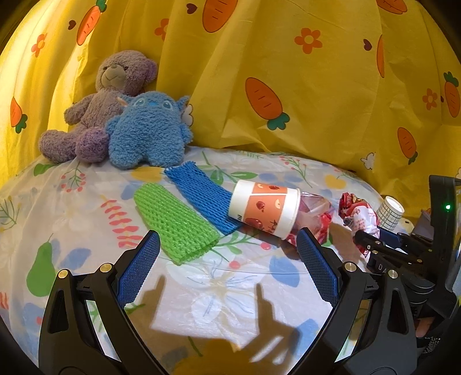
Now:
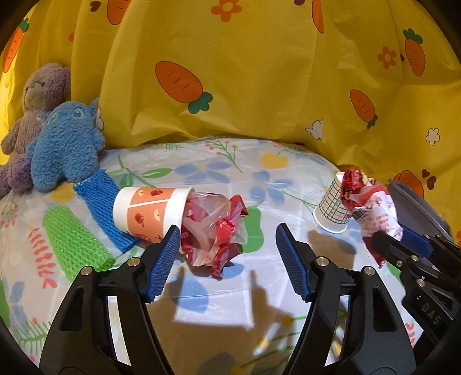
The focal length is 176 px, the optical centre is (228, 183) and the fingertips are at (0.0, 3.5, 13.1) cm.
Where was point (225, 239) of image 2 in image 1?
[325, 227]
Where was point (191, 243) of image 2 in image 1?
[295, 231]
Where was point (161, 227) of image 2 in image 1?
[280, 214]
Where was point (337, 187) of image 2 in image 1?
[390, 210]
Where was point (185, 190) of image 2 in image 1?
[297, 190]
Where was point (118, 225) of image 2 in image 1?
[232, 209]
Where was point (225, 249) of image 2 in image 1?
[322, 235]
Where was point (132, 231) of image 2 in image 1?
[247, 215]
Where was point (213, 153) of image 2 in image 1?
[288, 168]
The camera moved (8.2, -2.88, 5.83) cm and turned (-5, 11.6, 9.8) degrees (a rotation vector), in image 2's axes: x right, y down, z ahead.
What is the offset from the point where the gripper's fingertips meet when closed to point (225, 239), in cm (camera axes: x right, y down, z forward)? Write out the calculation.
Match in image 1: (325, 227)
Lens distortion: too large to triangulate
Estimated depth ≈ 14.0 cm
Right of the camera ≈ -0.2 cm
Down from the camera ≈ 4.6 cm
Offset = (right, down, depth) - fingertips = (-0.2, 4.6, 14.0) - (0.0, 3.5, 13.1) = (-0.2, 1.1, 0.9) cm
Between the fingers? maybe
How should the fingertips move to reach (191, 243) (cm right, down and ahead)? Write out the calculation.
Match in image 1: (295, 231)
Lens distortion: too large to triangulate
Estimated depth ≈ 15.0 cm
Right of the camera ≈ -3.3 cm
Down from the camera ≈ 5.4 cm
Offset = (right, down, depth) - fingertips = (-3.3, 5.4, 15.0) - (0.0, 3.5, 13.1) = (-3.3, 1.9, 1.9) cm
Between the fingers? no
